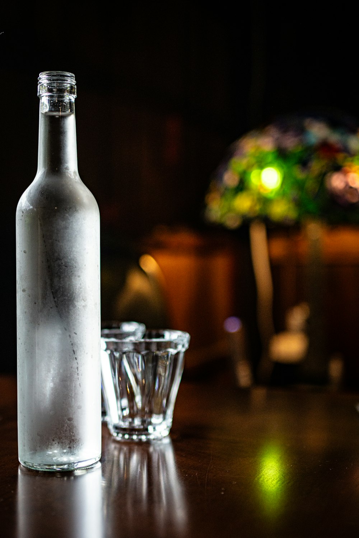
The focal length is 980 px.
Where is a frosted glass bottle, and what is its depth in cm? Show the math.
Location: (59, 297)
Edges: (54, 71), (59, 469)
Span in the image = sqrt((59 - 54)**2 + (469 - 71)**2) = 398 px
True span ~ 29.3 cm
Depth = focal length * true span / span in the image = 980 * 29.3 / 398 = 72.1 cm
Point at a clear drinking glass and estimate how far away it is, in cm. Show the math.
Location: (142, 382)
Edges: (130, 438), (154, 331)
Span in the image = sqrt((154 - 130)**2 + (438 - 331)**2) = 110 px
True span ~ 9.4 cm
Depth = focal length * true span / span in the image = 980 * 9.4 / 110 = 83.7 cm
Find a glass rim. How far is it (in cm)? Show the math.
Location: (162, 338)
Edges: (101, 338), (189, 335)
Span in the image = sqrt((189 - 101)**2 + (338 - 335)**2) = 88 px
True span ~ 7.8 cm
Depth = focal length * true span / span in the image = 980 * 7.8 / 88 = 86.9 cm
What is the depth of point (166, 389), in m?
0.843
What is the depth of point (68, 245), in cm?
72.1
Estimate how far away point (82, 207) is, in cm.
72.5
